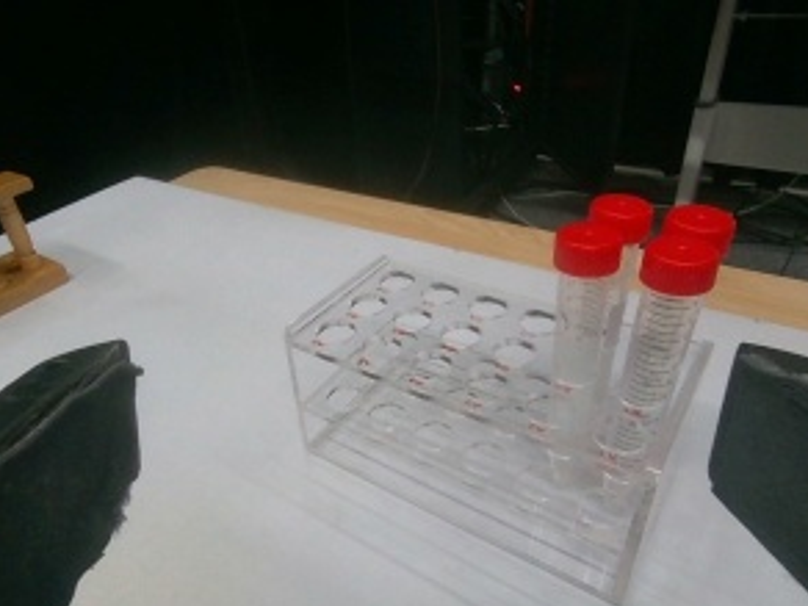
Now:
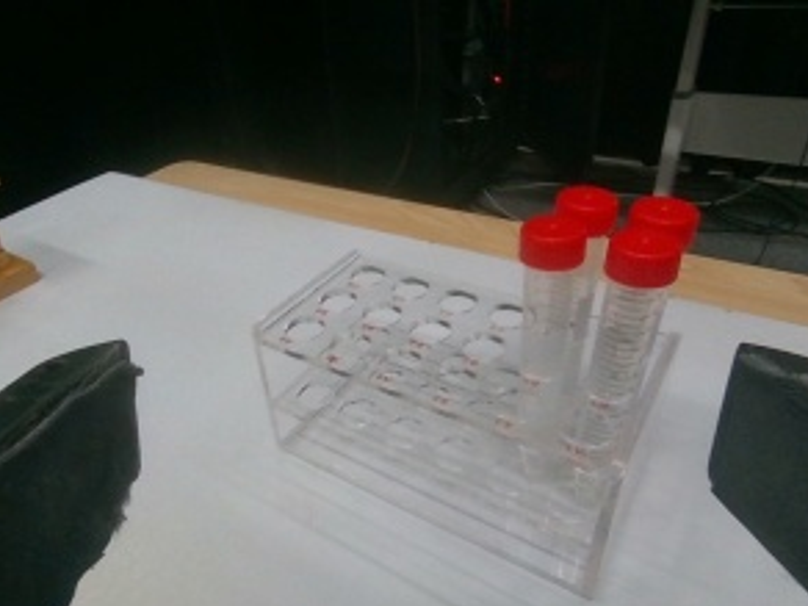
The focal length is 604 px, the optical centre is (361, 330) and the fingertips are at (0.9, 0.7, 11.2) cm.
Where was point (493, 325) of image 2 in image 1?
[524, 331]
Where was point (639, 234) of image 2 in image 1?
[677, 242]
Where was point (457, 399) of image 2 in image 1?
[487, 404]
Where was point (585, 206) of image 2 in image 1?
[619, 213]
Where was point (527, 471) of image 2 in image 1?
[556, 477]
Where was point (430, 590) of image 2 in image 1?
[457, 594]
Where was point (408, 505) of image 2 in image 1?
[435, 508]
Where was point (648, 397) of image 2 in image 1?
[682, 404]
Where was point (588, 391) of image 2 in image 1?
[619, 398]
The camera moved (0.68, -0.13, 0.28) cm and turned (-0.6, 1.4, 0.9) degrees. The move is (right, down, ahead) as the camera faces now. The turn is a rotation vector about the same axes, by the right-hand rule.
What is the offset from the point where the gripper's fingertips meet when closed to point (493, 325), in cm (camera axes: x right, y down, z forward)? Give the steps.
Same point in image 1: (524, 331)
Lens distortion: small
Without the rotation = (524, 331) rotated by (0.6, -1.4, -0.9) degrees = (508, 322)
Shift in x = 508 - 493 = 15 px
Pixels from centre = 508 - 361 = 147 px
Depth = (focal length · move right - pixels from centre · move ahead) / shift = (604 · 0.68 - 147 · 0.28) / 15 = (410.72 - 41.16) / 15 = 369.56 / 15 = 24.6 cm
Right of the camera = (x - centre x) · depth / focal length = (493 - 361) · 24.6 / 604 = 5.4 cm
Down from the camera = (y - centre y) · depth / focal length = (325 - 330) · 24.6 / 604 = -0.2 cm
Offset = (right, down, depth) - fingertips = (5.4, -0.2, 24.6) - (0.9, 0.7, 11.2) = (4.5, -0.9, 13.4) cm
Between the fingers? no
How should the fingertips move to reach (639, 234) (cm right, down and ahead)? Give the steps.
Same point in image 1: (677, 242)
Lens distortion: small
Without the rotation = (677, 242) rotated by (0.6, -1.4, -0.9) degrees = (657, 232)
Shift in x = 657 - 639 = 18 px
Pixels from centre = 657 - 361 = 296 px
Depth = (focal length · move right - pixels from centre · move ahead) / shift = (604 · 0.68 - 296 · 0.28) / 18 = (410.72 - 82.88) / 18 = 327.84 / 18 = 18.2 cm
Right of the camera = (x - centre x) · depth / focal length = (639 - 361) · 18.2 / 604 = 8.4 cm
Down from the camera = (y - centre y) · depth / focal length = (234 - 330) · 18.2 / 604 = -2.9 cm
Offset = (right, down, depth) - fingertips = (8.4, -2.9, 18.2) - (0.9, 0.7, 11.2) = (7.5, -3.6, 7.0) cm
Between the fingers? no
